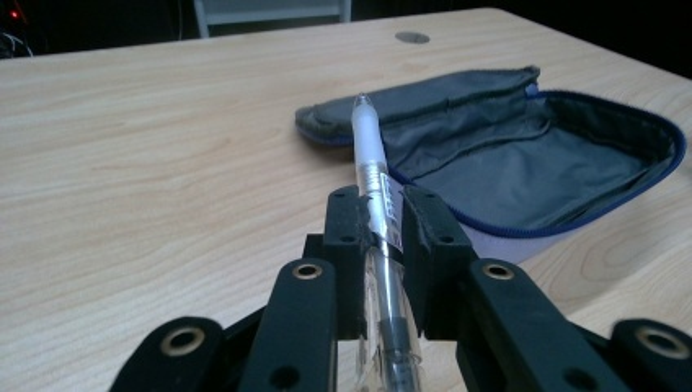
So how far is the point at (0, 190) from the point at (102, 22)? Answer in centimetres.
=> 136.4
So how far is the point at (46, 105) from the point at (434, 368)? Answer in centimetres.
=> 37.8
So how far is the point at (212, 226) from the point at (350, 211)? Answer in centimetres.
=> 15.7
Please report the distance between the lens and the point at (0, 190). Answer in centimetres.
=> 23.3
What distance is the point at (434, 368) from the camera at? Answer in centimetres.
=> 16.6
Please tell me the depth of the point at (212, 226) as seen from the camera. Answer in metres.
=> 0.221
